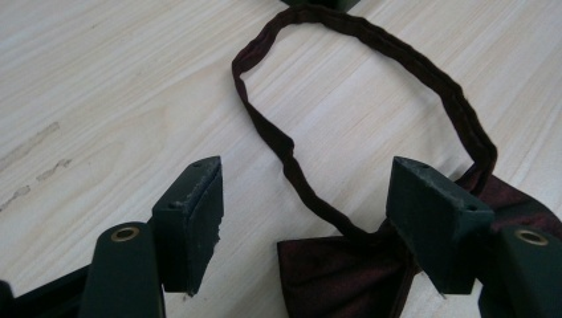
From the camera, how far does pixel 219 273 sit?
131 millimetres

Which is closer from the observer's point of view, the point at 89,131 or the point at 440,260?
the point at 440,260

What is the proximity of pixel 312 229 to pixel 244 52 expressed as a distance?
11.2cm

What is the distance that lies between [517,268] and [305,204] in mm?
94

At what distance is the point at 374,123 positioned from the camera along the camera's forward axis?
0.16 m

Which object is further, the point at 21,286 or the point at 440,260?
the point at 21,286

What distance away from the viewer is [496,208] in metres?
0.13

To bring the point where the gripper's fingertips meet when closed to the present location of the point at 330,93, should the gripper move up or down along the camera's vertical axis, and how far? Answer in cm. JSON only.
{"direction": "up", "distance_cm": 4.7}

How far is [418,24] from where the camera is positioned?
19.6 centimetres

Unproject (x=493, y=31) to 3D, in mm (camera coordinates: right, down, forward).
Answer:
(144, -87, 193)

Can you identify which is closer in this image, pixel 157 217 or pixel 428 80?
pixel 157 217

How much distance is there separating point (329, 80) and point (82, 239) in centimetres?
15.8

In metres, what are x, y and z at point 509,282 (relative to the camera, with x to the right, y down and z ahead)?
(0.045, 0.024, 0.056)

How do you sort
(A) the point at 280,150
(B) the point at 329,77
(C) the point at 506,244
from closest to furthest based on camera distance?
(C) the point at 506,244 < (A) the point at 280,150 < (B) the point at 329,77

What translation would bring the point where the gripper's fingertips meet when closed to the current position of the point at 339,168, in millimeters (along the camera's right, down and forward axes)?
(21, -2, 39)

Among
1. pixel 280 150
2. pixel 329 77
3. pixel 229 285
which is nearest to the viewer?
pixel 229 285

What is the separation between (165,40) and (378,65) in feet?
0.46

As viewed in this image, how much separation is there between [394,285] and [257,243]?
62mm

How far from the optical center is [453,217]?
6.9 cm

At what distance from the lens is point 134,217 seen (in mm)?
142

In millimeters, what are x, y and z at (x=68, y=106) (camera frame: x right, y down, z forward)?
(-127, -31, 170)

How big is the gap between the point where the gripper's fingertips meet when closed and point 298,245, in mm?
36

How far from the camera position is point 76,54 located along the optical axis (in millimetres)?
187

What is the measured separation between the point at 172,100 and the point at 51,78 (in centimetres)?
8.2

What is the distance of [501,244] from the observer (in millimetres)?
62

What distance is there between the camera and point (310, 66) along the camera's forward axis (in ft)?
0.59

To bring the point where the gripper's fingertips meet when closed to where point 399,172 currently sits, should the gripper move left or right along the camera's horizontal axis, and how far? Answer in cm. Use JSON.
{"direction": "right", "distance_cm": 3.0}
